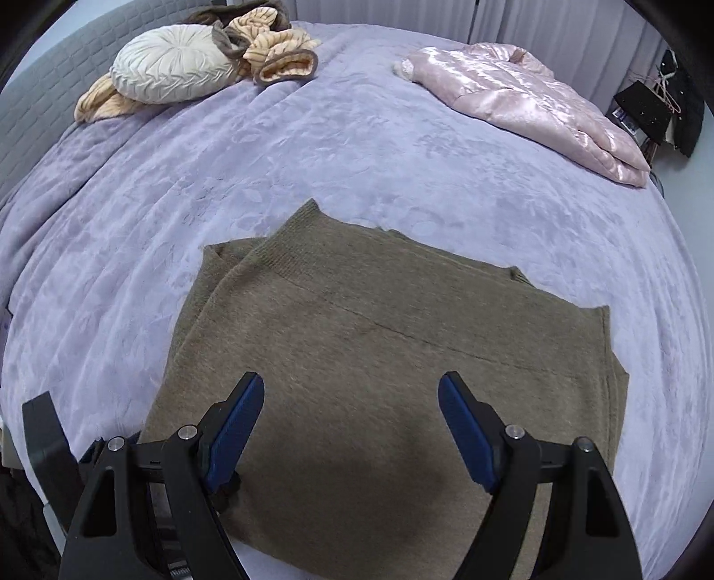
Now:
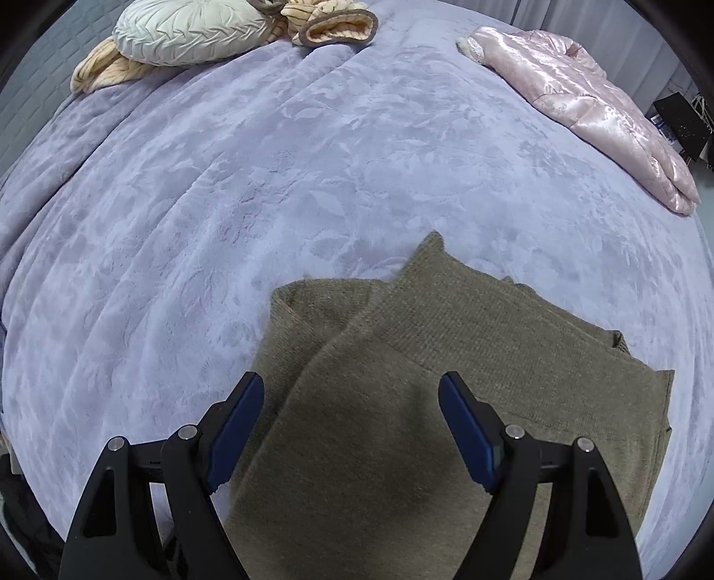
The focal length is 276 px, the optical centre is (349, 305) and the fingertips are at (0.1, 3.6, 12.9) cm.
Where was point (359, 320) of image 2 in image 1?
[252, 253]
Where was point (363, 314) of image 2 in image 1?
[255, 249]
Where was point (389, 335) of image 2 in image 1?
[274, 265]
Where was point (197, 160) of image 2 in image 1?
[173, 176]
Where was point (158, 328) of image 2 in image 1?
[136, 280]
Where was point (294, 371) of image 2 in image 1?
[210, 288]
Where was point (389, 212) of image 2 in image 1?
[292, 196]
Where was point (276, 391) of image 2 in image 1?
[199, 304]
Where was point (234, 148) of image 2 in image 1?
[196, 166]
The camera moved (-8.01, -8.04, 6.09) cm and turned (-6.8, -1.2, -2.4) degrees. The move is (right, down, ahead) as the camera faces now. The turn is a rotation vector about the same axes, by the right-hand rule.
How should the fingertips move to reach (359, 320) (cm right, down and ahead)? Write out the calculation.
Same point in image 1: (252, 253)
Lens distortion: small
With the camera's turn undone = (252, 253) rotated by (6.8, 1.2, 2.4) degrees = (259, 215)
Parallax in y = 215 - 320 = -105 px
Pixels from centre = 215 - 305 = -90 px
Depth = (focal length * move down - pixels from centre * move ahead) / parallax = (276 * (-8.04) - (-90) * 6.09) / (-105) = (-2219.04 - (-548.1)) / (-105) = -1670.94 / (-105) = 15.9 cm
Right of the camera = (x - centre x) * depth / focal length = (359 - 349) * 15.9 / 276 = 0.6 cm
Down from the camera = (y - centre y) * depth / focal length = (320 - 305) * 15.9 / 276 = 0.9 cm
From the fingertips = (right, down, depth) - fingertips = (0.6, 0.9, 15.9) - (0.1, 3.6, 12.9) = (0.5, -2.7, 3.0) cm
Between the fingers? no
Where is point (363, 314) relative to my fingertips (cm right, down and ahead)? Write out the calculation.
Same point in image 1: (255, 249)
Lens distortion: small
With the camera's turn undone = (255, 249) rotated by (6.8, 1.2, 2.4) degrees = (262, 210)
Parallax in y = 210 - 314 = -104 px
Pixels from centre = 210 - 305 = -95 px
Depth = (focal length * move down - pixels from centre * move ahead) / parallax = (276 * (-8.04) - (-95) * 6.09) / (-104) = (-2219.04 - (-578.55)) / (-104) = -1640.49 / (-104) = 15.8 cm
Right of the camera = (x - centre x) * depth / focal length = (363 - 349) * 15.8 / 276 = 0.8 cm
Down from the camera = (y - centre y) * depth / focal length = (314 - 305) * 15.8 / 276 = 0.5 cm
From the fingertips = (right, down, depth) - fingertips = (0.8, 0.5, 15.8) - (0.1, 3.6, 12.9) = (0.7, -3.1, 2.9) cm
Between the fingers? no
